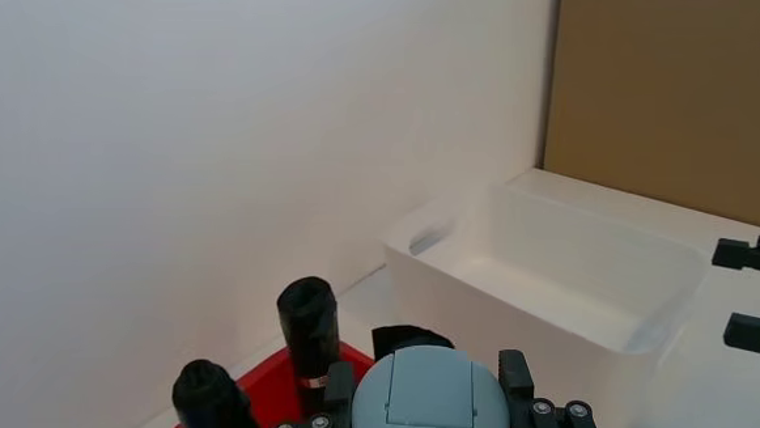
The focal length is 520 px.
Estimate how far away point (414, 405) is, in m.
0.162
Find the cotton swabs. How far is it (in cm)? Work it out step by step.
Position in the image: (427, 418)
Edges: (351, 423), (507, 410)
Size in pixels = sqrt((507 - 351)**2 + (423 - 410)**2) = 157 px
True size ~ 4.8 cm
Distance = focal length * true size / size in pixels = 520 * 4.8 / 157 = 15.9 cm
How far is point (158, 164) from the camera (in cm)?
43.0
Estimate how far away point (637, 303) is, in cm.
57.5
